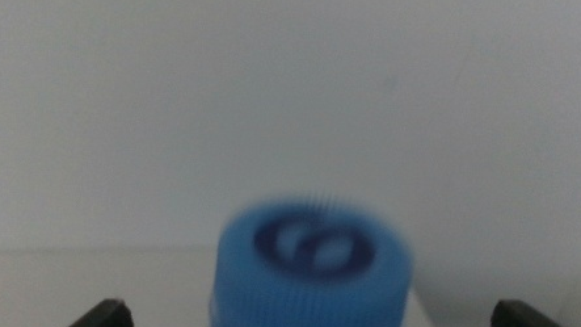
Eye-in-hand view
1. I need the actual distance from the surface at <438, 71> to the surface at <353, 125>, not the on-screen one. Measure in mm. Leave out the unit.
56
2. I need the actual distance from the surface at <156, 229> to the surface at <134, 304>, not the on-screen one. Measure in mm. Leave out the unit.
57
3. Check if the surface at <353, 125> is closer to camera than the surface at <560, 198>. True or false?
True
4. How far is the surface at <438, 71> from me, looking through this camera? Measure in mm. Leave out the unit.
339
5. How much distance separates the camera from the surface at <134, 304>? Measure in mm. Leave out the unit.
311
